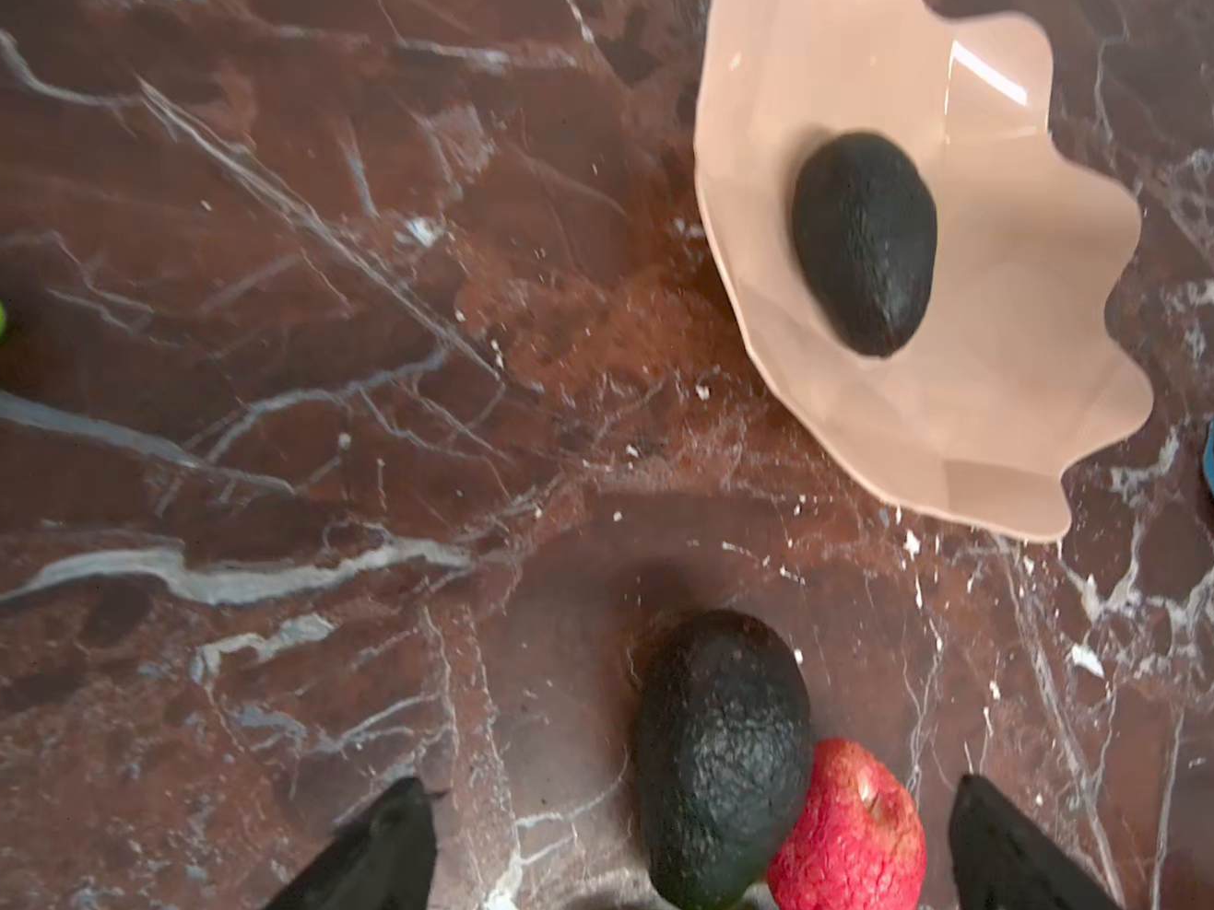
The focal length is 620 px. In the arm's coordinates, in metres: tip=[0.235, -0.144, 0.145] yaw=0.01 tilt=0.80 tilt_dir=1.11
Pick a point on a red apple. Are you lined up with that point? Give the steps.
Red apple: pixel (850, 866)
Where the gripper would land if lowered straight down: (515, 705)
Gap right in the image ≈ 0.100 m
Gap up in the image ≈ -0.047 m
Image right, in the arm's axes = (cos(yaw), sin(yaw)) = (cos(0.01), sin(0.01)) = (1.000, 0.010)
Image up, in the arm's axes = (-sin(yaw), cos(yaw)) = (-0.010, 1.000)
Move = gap right * image right + gap up * image up = 0.100 * (1.000, 0.010) + (-0.047) * (-0.010, 1.000) = (0.100, -0.046) m
Target = tip + move = (0.235, -0.144) + (0.100, -0.046) = (0.335, -0.190) m
Distance to move = sqrt(0.100^2 + (-0.046)^2) = 0.110 m
Lined up (within 0.02 m)? 0.110 >= 0.02, so no
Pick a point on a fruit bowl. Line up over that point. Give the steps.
Fruit bowl: pixel (954, 425)
Where the gripper would land if lowered straight down: (515, 705)
Gap right in the image ≈ 0.197 m
Gap up in the image ≈ 0.111 m
Image right, in the arm's axes = (cos(yaw), sin(yaw)) = (cos(0.01), sin(0.01)) = (1.000, 0.010)
Image up, in the arm's axes = (-sin(yaw), cos(yaw)) = (-0.010, 1.000)
Move = gap right * image right + gap up * image up = 0.197 * (1.000, 0.010) + 0.111 * (-0.010, 1.000) = (0.196, 0.113) m
Target = tip + move = (0.235, -0.144) + (0.196, 0.113) = (0.431, -0.031) m
Distance to move = sqrt(0.196^2 + 0.113^2) = 0.226 m
Already lined up (within 0.02 m)? 0.226 >= 0.02, so no
